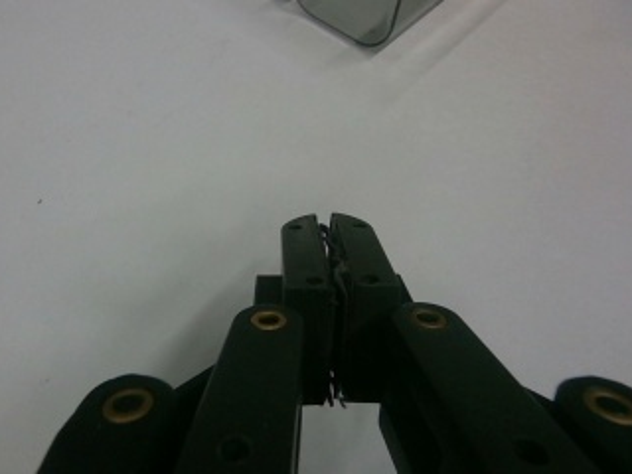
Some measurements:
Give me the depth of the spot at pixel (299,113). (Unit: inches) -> That's 7.5 inches.
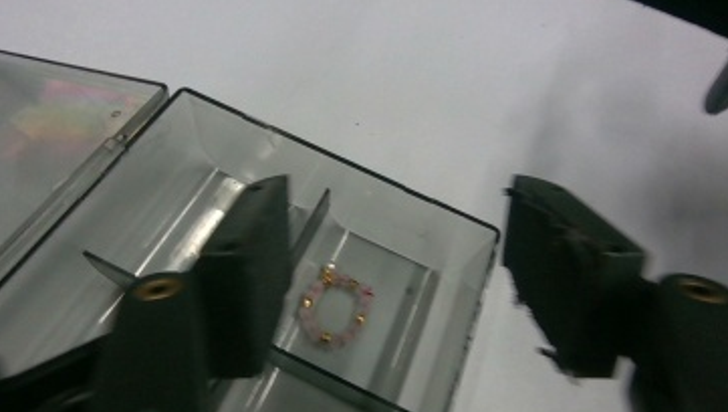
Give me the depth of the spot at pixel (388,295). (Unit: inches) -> That's 6.9 inches.
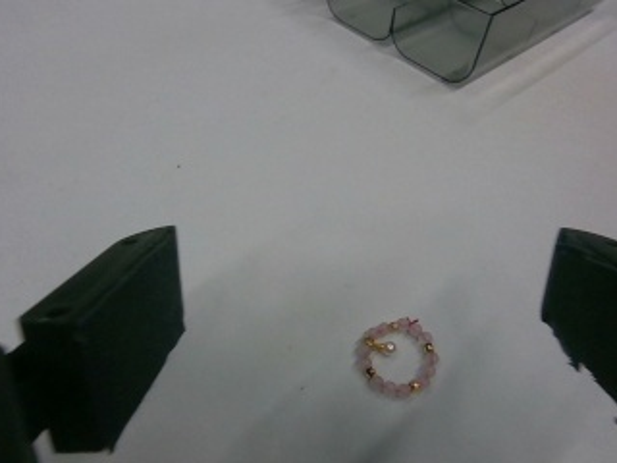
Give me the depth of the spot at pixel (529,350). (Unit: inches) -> That's 5.8 inches.
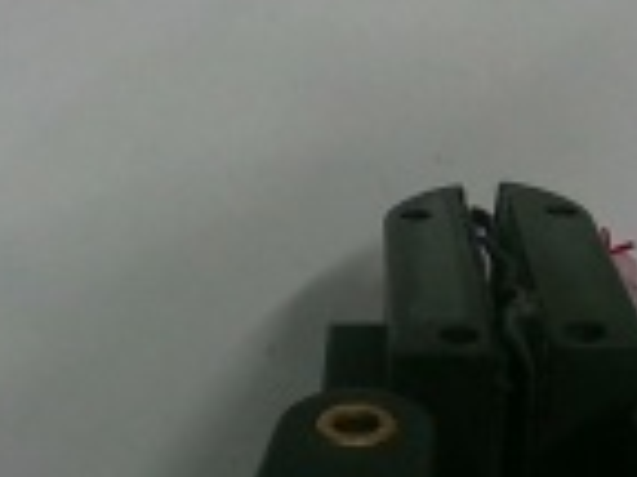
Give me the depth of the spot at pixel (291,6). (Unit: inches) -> That's 5.4 inches.
